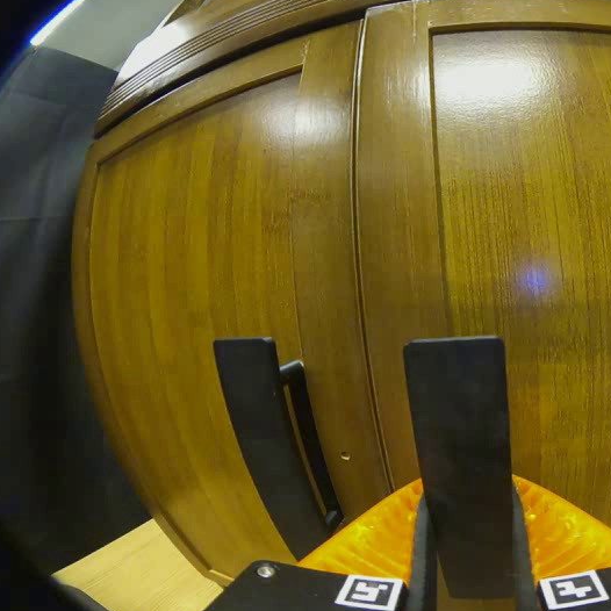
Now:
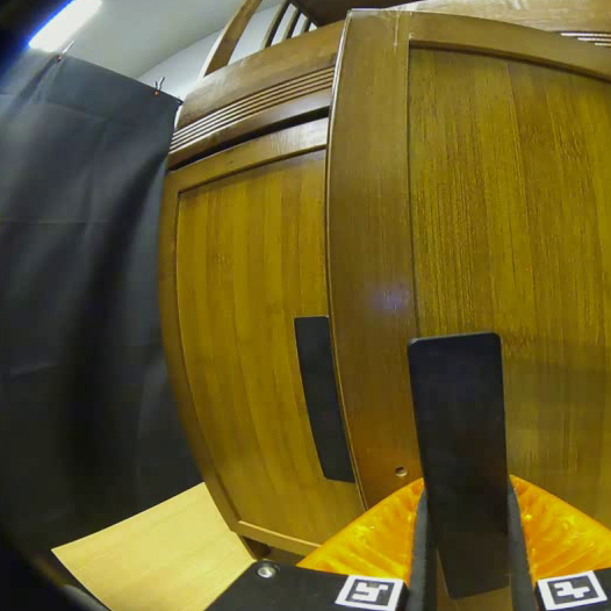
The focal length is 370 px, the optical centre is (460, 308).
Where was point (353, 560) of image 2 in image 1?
on the gripper
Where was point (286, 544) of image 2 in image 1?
hidden
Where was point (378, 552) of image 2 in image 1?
on the gripper
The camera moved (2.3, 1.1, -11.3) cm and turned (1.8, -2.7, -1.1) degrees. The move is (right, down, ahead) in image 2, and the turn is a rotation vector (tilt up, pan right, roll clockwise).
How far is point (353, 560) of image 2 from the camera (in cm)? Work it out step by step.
In image 1: it moves with the camera, so can't triangulate
Depth by eye ≈ 8.2 cm
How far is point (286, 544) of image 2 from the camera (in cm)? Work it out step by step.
In image 1: hidden, so can't triangulate
Depth by eye ≈ 32.6 cm
